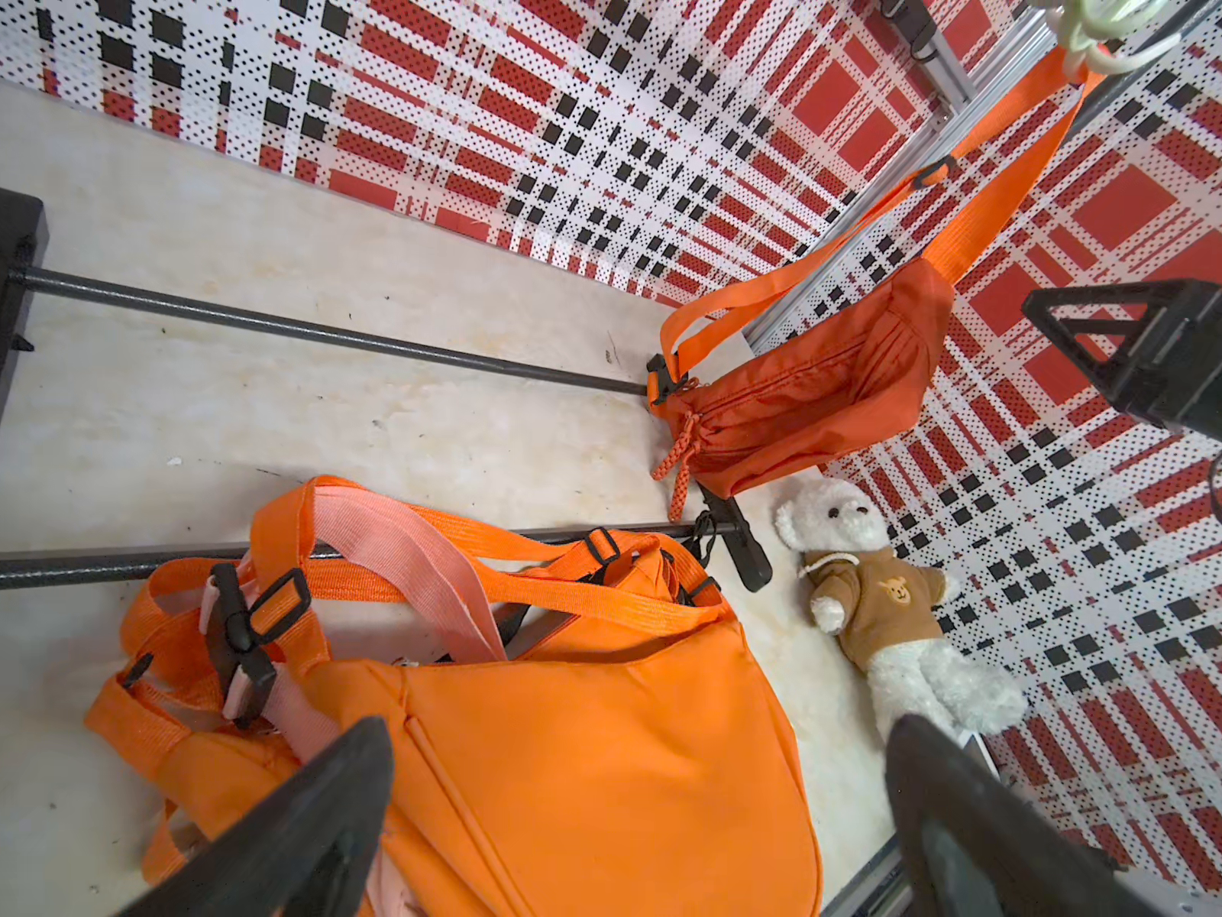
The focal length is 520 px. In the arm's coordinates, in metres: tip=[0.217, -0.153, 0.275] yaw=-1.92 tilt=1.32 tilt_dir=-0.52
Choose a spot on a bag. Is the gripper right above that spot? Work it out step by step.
Bag: at (602, 781)
Spot straight below the gripper: (385, 887)
Error right in the image ≈ 0.088 m
Error up in the image ≈ 0.045 m
Image right, in the arm's axes = (cos(yaw), sin(yaw)) = (cos(-1.92), sin(-1.92)) = (-0.342, -0.940)
Image up, in the arm's axes = (-sin(yaw), cos(yaw)) = (0.940, -0.342)
Move = error right × image right + error up × image up = 0.088 × (-0.342, -0.940) + 0.045 × (0.940, -0.342) = (0.012, -0.098) m
Goal = tip + move = (0.217, -0.153) + (0.012, -0.098) = (0.229, -0.251) m
Distance to move = √(0.012² + (-0.098)²) = 0.099 m
Lined up (within 0.02 m)? 0.099 ≥ 0.02, so no
